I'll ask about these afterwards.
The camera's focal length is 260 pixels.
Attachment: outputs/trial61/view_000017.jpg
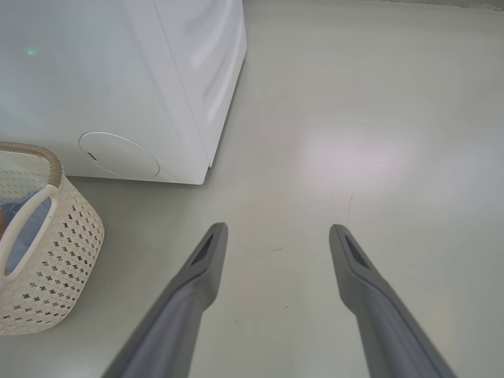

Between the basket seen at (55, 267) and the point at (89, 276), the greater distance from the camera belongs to the point at (89, 276).
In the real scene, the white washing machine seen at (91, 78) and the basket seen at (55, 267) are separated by 210 mm, point to point.
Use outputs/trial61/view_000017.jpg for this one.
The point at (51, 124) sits 327 mm from the camera.
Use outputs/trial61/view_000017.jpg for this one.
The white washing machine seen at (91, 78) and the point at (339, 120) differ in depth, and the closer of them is the white washing machine seen at (91, 78).
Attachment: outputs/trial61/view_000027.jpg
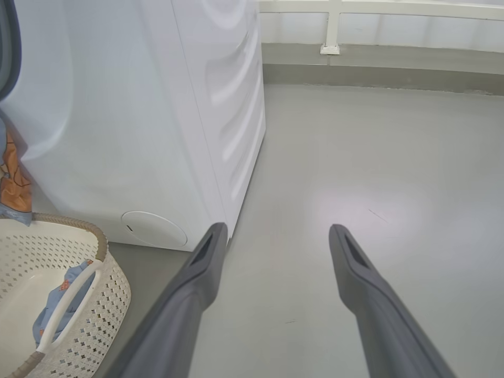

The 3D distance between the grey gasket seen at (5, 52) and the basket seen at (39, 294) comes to 397 mm.
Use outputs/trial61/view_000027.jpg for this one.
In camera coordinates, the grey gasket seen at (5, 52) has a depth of 254 mm.
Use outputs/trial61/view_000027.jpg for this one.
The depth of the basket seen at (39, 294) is 455 mm.
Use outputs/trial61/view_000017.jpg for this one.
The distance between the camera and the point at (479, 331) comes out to 272 mm.
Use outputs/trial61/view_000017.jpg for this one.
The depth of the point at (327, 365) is 277 mm.
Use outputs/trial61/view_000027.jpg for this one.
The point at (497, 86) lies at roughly 760 mm from the camera.
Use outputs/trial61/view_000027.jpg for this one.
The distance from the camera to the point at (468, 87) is 785 mm.
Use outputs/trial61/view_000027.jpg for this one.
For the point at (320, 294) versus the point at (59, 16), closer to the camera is the point at (59, 16).
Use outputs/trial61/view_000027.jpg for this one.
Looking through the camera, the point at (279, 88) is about 904 mm away.
